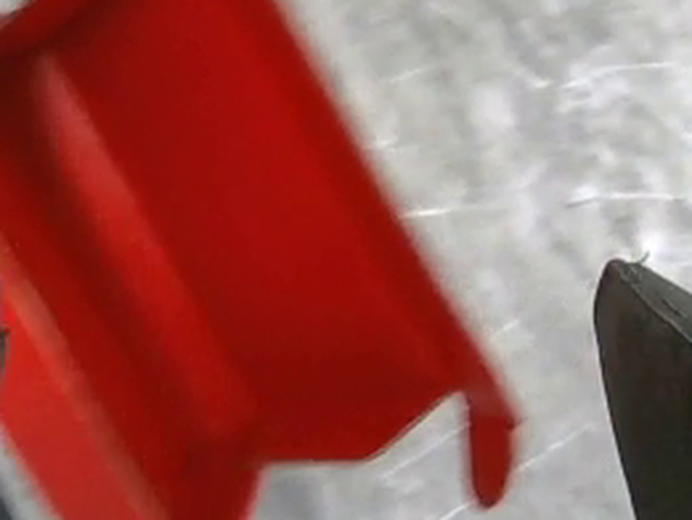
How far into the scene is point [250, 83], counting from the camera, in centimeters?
21.5cm
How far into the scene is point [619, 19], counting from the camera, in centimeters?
32.2cm
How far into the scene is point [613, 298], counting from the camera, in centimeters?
14.5cm
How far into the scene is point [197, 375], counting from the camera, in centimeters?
27.6cm
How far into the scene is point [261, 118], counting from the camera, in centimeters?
21.9cm
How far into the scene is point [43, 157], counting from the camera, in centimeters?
26.4cm
